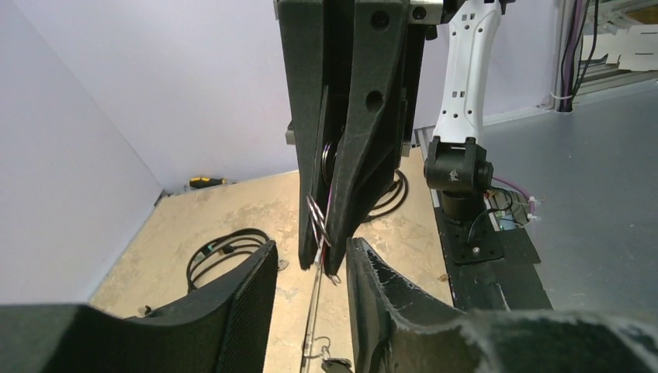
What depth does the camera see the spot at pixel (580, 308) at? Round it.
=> 39 centimetres
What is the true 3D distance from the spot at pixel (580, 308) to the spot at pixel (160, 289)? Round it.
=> 68 centimetres
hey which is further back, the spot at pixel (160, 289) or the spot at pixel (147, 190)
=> The spot at pixel (147, 190)
